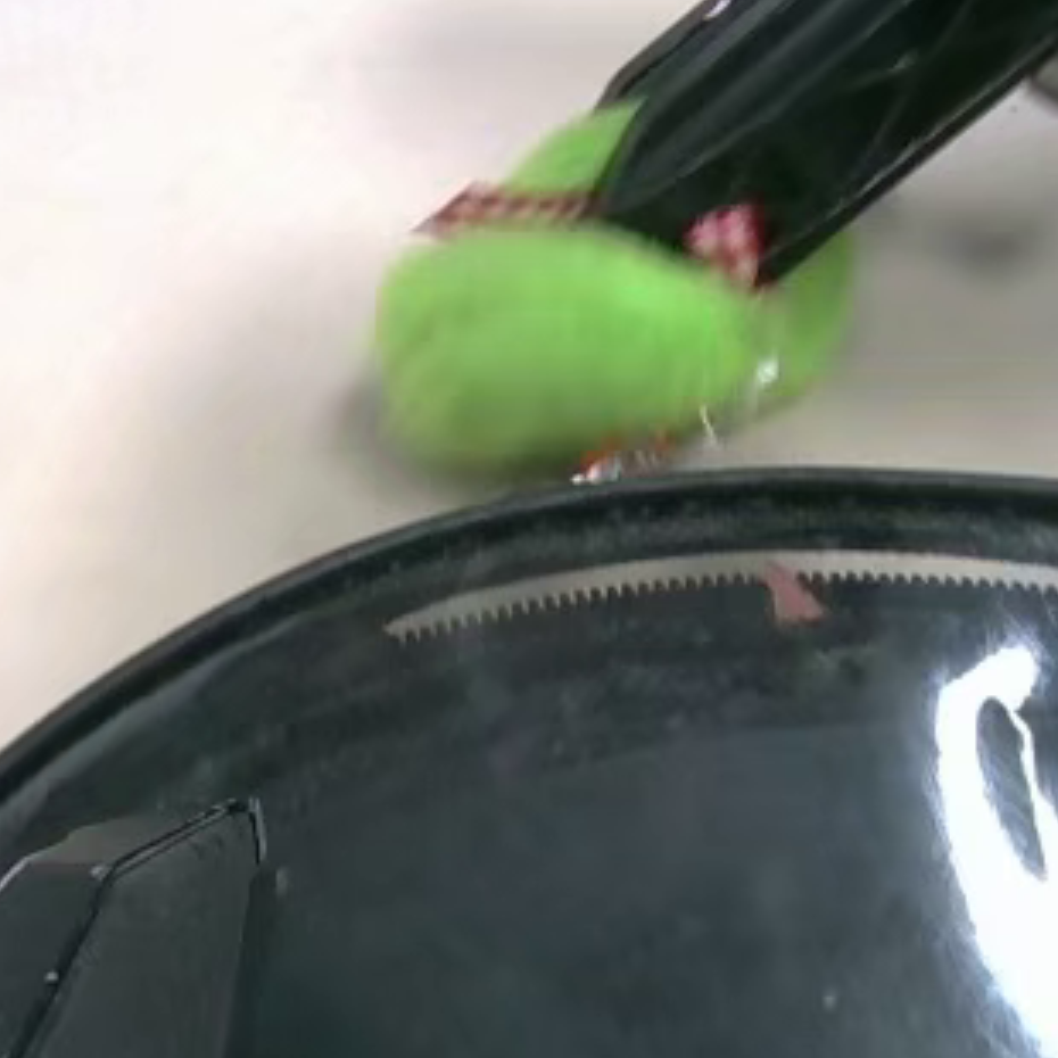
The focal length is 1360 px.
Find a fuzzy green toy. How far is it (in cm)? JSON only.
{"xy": [537, 346], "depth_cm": 14.6}
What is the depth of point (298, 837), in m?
0.110
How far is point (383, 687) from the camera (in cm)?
11.8
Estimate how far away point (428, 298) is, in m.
0.150
